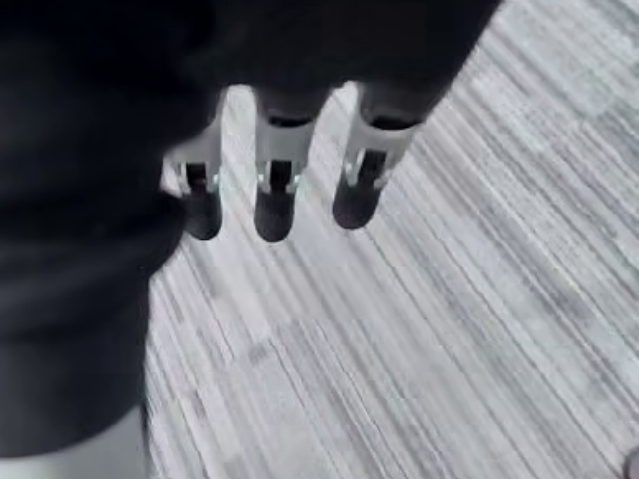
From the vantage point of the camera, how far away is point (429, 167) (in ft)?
2.316

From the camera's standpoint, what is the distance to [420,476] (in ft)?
1.851

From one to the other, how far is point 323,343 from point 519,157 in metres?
0.334

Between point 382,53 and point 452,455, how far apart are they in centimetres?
58.3

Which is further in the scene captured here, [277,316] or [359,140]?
[277,316]

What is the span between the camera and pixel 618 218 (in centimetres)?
61.2

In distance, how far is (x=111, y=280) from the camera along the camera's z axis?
5.2 centimetres

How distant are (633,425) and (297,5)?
0.616m

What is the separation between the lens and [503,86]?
714 mm

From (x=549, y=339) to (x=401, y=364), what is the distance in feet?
0.537

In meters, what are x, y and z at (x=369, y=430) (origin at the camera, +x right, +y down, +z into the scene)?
(0.062, 0.235, 0.598)

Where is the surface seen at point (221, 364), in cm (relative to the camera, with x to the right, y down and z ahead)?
(-14.3, 18.1, 69.5)

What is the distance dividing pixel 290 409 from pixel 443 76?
614 mm

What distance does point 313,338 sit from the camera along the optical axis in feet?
2.182

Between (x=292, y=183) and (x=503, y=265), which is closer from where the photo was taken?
(x=292, y=183)

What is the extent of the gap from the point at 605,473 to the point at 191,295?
568 millimetres

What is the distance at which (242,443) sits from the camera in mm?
641

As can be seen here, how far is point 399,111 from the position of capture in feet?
0.311

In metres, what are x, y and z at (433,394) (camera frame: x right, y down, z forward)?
(0.136, 0.185, 0.594)

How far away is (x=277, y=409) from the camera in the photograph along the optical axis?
2.109ft

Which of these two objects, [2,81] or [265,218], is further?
[265,218]

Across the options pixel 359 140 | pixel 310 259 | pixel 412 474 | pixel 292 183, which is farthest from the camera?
pixel 310 259

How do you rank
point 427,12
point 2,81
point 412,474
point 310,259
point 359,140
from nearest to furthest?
point 2,81 → point 427,12 → point 359,140 → point 412,474 → point 310,259
